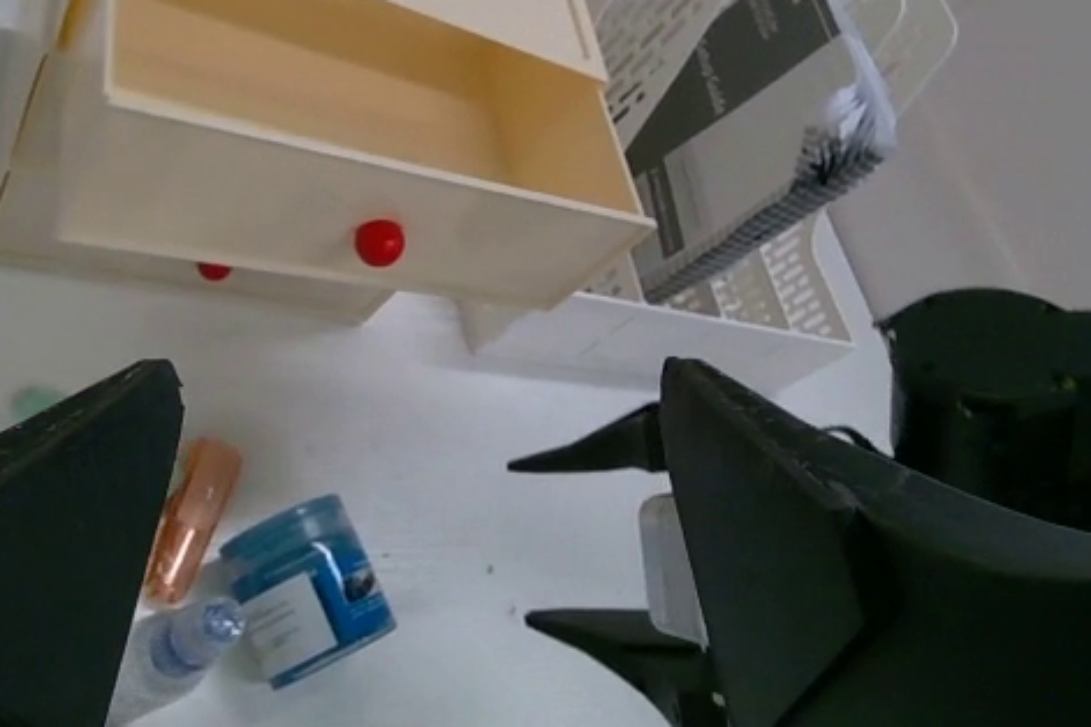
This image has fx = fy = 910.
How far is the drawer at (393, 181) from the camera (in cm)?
37.0
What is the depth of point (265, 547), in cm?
41.4
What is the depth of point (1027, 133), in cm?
86.3
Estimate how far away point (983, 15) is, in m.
0.913
